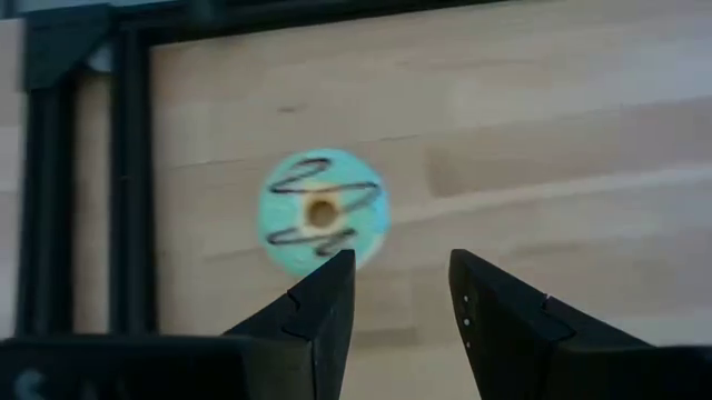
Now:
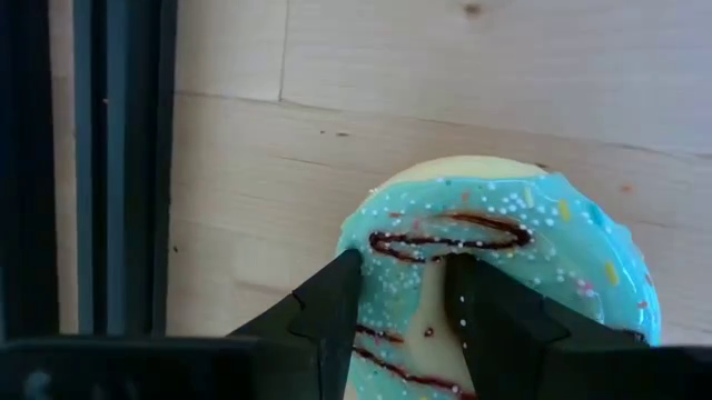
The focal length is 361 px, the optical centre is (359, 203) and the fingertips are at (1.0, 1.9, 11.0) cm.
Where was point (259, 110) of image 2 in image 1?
[200, 168]
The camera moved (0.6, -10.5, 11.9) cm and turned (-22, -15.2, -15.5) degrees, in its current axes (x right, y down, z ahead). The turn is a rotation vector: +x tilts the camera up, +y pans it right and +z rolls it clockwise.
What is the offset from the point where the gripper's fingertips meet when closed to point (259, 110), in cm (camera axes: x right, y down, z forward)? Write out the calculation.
Same point in image 1: (200, 168)
Lens distortion: small
Without the rotation = (200, 168) rotated by (22, 15.2, 15.5) degrees = (326, -8)
Disparity in y = -8 − 110 = -118 px
Pixels from centre = -8 − 203 = -211 px
Depth = (focal length × move down − pixels from centre × move ahead) / disparity = (361 × (-10.5) − (-211) × 11.9) / (-118) = (-3790.5 − (-2510.9)) / (-118) = -1279.6 / (-118) = 10.8 cm
Right of the camera = (x − centre x) × depth / focal length = (259 − 359) × 10.8 / 361 = -3.0 cm
Down from the camera = (y − centre y) × depth / focal length = (110 − 203) × 10.8 / 361 = -2.8 cm
Offset = (right, down, depth) − fingertips = (-3.0, -2.8, 10.8) − (1.0, 1.9, 11.0) = (-4.0, -4.7, -0.2) cm
Between the fingers? no
